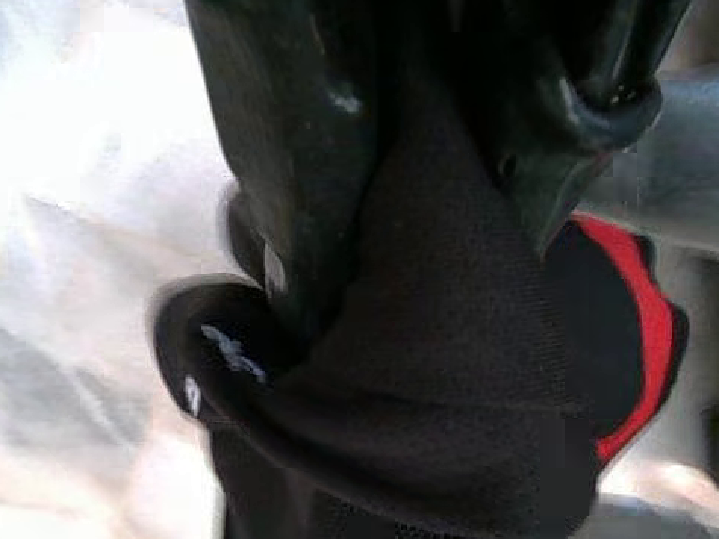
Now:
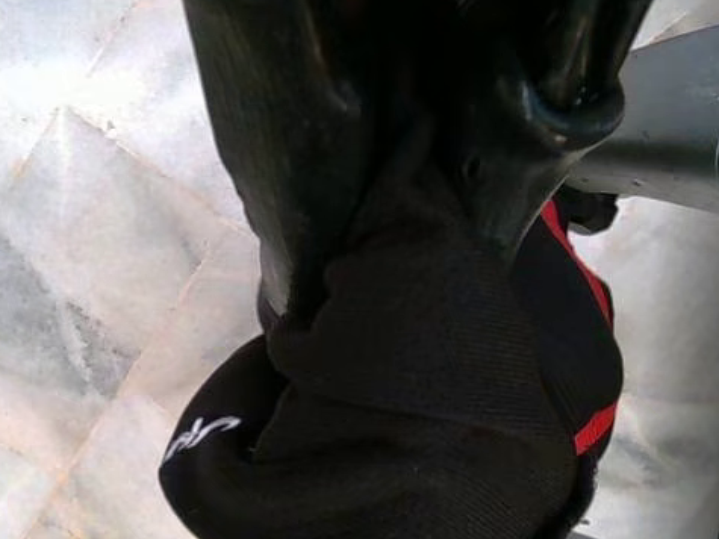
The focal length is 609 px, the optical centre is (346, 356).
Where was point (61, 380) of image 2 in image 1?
[89, 438]
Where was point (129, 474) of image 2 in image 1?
[174, 503]
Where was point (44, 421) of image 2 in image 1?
[86, 479]
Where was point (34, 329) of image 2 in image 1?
[52, 401]
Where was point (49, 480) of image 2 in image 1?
[105, 527]
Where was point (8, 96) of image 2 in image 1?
out of view
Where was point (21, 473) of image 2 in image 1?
[79, 527]
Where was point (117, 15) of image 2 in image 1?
[41, 94]
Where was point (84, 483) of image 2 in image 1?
[137, 521]
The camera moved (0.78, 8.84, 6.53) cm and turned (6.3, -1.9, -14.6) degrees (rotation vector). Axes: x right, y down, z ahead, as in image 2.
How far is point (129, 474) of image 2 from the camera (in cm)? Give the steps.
Match in image 1: (174, 503)
Lens distortion: small
Corrected for the turn = (174, 503) rotated by (-6.3, 1.9, 14.6) degrees = (150, 526)
Disparity in y = 526 - 474 = 52 px
Pixels from centre = 526 - 356 = 170 px
Depth = (focal length × move down - pixels from centre × move ahead) / disparity = (609 × 8.84 - 170 × 6.53) / 52 = (5383.56 - 1110.1) / 52 = 4273.46 / 52 = 82.2 cm
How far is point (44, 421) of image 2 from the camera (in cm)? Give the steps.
Match in image 1: (86, 479)
Lens distortion: small
Corrected for the turn = (86, 479) rotated by (-6.3, 1.9, 14.6) degrees = (73, 479)
Disparity in y = 479 - 421 = 58 px
Pixels from centre = 479 - 356 = 123 px
Depth = (focal length × move down - pixels from centre × move ahead) / disparity = (609 × 8.84 - 123 × 6.53) / 58 = (5383.56 - 803.19) / 58 = 4580.37 / 58 = 79.0 cm
